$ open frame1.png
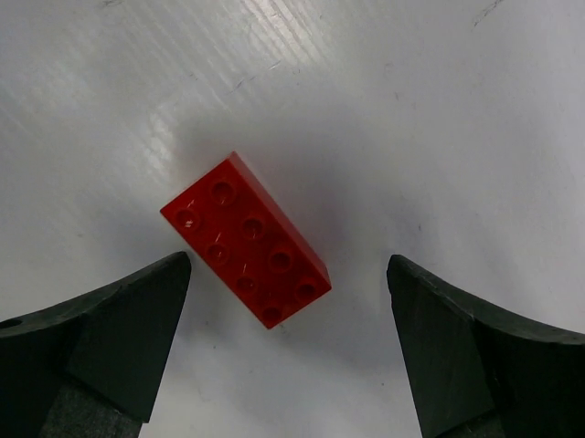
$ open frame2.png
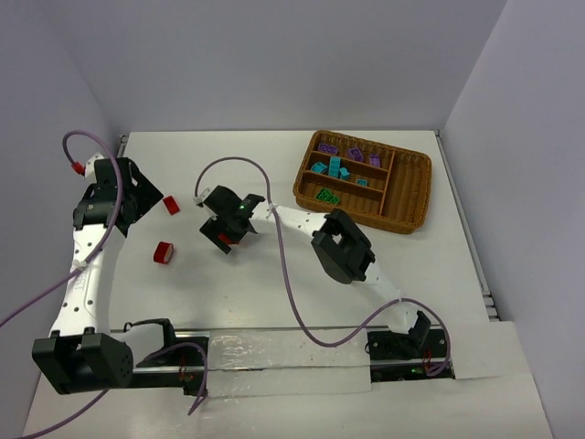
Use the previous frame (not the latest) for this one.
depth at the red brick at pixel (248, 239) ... 128 mm
